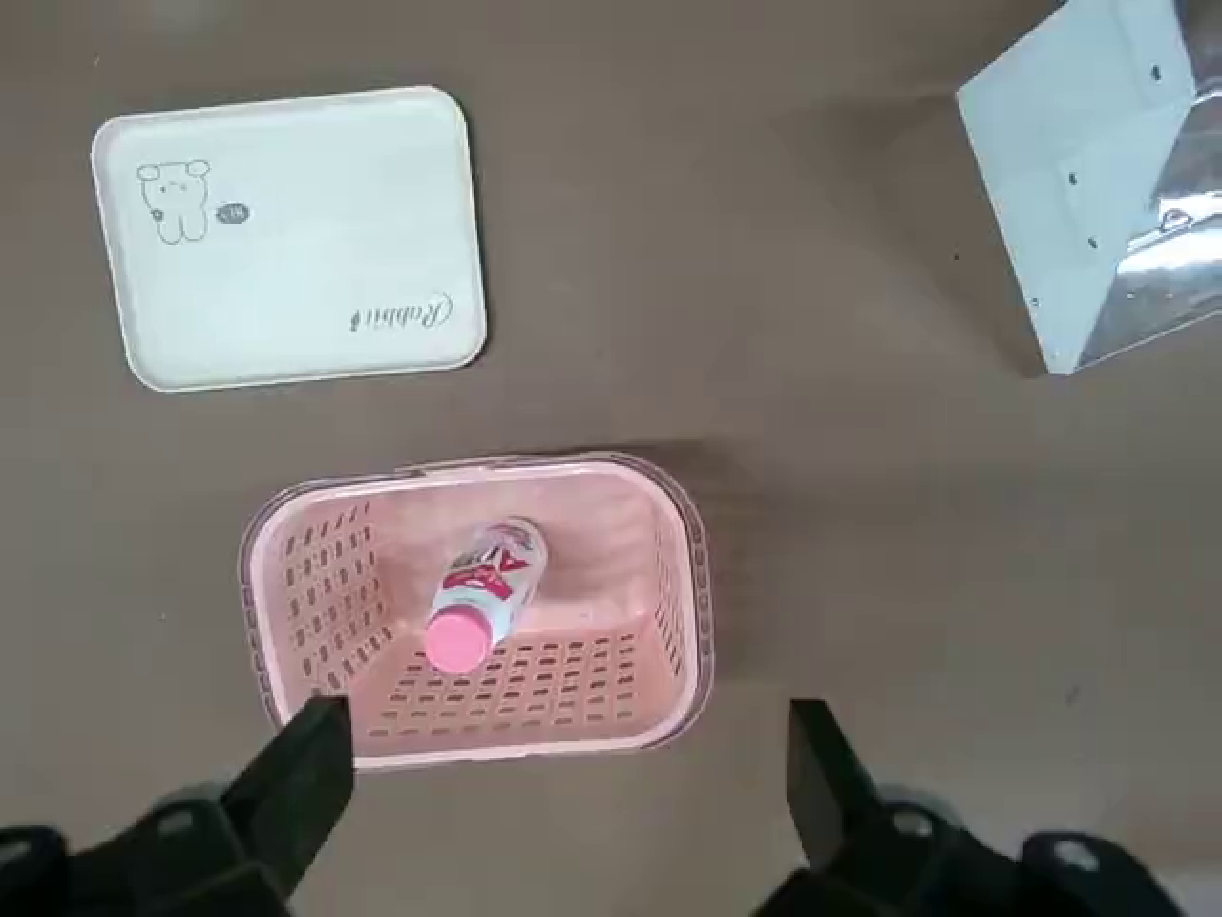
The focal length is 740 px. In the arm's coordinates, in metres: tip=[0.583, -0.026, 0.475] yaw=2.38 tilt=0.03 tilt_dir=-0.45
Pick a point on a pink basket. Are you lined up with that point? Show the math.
Pink basket: pixel (604, 663)
Spot straight below the gripper: (627, 453)
Offset right in the image ≈ -0.017 m
Offset up in the image ≈ -0.161 m
Image right, in the arm's axes = (cos(yaw), sin(yaw)) = (cos(2.38), sin(2.38)) = (-0.724, 0.690)
Image up, in the arm's axes = (-sin(yaw), cos(yaw)) = (-0.690, -0.724)
Move = offset right * image right + offset up * image up = -0.017 * (-0.724, 0.690) + (-0.161) * (-0.690, -0.724) = (0.123, 0.105) m
Goal = tip + move = (0.583, -0.026) + (0.123, 0.105) = (0.706, 0.079) m
Distance to move = sqrt(0.123^2 + 0.105^2) = 0.162 m
Lined up (within 0.02 m)? 0.162 >= 0.02, so no
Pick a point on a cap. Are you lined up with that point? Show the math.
Cap: pixel (461, 631)
Spot straight below the gripper: (627, 453)
Offset right in the image ≈ -0.095 m
Offset up in the image ≈ -0.085 m
Image right, in the arm's axes = (cos(yaw), sin(yaw)) = (cos(2.38), sin(2.38)) = (-0.724, 0.690)
Image up, in the arm's axes = (-sin(yaw), cos(yaw)) = (-0.690, -0.724)
Move = offset right * image right + offset up * image up = -0.095 * (-0.724, 0.690) + (-0.085) * (-0.690, -0.724) = (0.127, -0.004) m
Goal = tip + move = (0.583, -0.026) + (0.127, -0.004) = (0.710, -0.030) m
Distance to move = sqrt(0.127^2 + (-0.004)^2) = 0.127 m
Lined up (within 0.02 m)? 0.127 >= 0.02, so no
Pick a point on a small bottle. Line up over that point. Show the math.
Small bottle: pixel (489, 581)
Spot straight below the gripper: (627, 453)
Offset right in the image ≈ -0.087 m
Offset up in the image ≈ -0.068 m
Image right, in the arm's axes = (cos(yaw), sin(yaw)) = (cos(2.38), sin(2.38)) = (-0.724, 0.690)
Image up, in the arm's axes = (-sin(yaw), cos(yaw)) = (-0.690, -0.724)
Move = offset right * image right + offset up * image up = -0.087 * (-0.724, 0.690) + (-0.068) * (-0.690, -0.724) = (0.110, -0.011) m
Goal = tip + move = (0.583, -0.026) + (0.110, -0.011) = (0.693, -0.037) m
Distance to move = sqrt(0.110^2 + (-0.011)^2) = 0.111 m
Lined up to begin with (within 0.02 m)? 0.111 >= 0.02, so no
